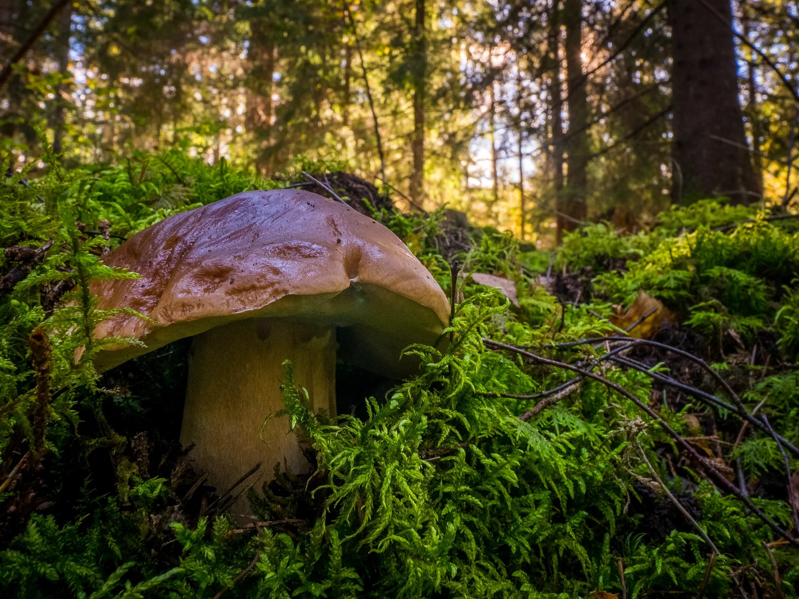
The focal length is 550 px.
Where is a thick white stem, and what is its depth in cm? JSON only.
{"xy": [252, 396], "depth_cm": 22.9}
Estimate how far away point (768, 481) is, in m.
0.294
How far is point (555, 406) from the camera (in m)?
0.267
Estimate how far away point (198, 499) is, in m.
0.216
